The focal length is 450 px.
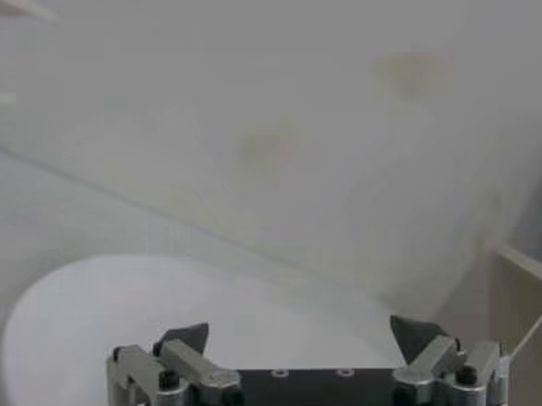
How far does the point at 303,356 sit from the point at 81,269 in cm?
20.4

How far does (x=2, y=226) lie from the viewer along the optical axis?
417 millimetres

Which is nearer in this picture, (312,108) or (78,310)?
(78,310)

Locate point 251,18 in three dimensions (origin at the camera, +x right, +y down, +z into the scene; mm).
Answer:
(-26, -245, 612)

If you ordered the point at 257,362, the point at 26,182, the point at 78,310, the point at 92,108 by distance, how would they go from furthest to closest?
the point at 92,108, the point at 26,182, the point at 257,362, the point at 78,310

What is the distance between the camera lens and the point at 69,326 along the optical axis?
298mm

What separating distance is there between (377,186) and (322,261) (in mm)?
140

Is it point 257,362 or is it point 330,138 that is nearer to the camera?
point 257,362

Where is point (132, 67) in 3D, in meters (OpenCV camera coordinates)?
(-0.183, -0.178, 0.606)

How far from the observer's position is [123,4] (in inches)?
23.36

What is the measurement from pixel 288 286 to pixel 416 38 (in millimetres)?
390

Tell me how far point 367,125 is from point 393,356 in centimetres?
32.4

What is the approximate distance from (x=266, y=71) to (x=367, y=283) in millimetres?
353

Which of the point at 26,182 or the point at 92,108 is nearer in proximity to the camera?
the point at 26,182

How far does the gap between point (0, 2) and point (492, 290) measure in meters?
0.747

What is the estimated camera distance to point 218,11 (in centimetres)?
60.7

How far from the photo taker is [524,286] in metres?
0.704

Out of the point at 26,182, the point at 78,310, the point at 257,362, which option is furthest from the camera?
the point at 26,182

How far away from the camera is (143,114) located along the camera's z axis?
24.27 inches

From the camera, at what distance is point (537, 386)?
61.8 centimetres

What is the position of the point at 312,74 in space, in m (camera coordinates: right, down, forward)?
(0.058, -0.177, 0.632)

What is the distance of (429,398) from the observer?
14.7 centimetres

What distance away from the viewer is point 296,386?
0.511ft
